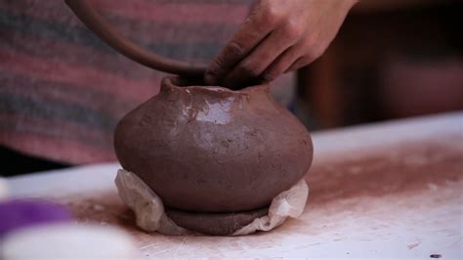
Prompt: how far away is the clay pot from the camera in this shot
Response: 916 mm.

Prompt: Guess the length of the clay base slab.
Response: 81 mm.

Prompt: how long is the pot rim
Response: 96 mm.

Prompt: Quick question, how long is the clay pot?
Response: 166 mm.

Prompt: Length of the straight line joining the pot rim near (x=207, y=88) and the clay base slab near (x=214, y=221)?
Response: 113 mm.

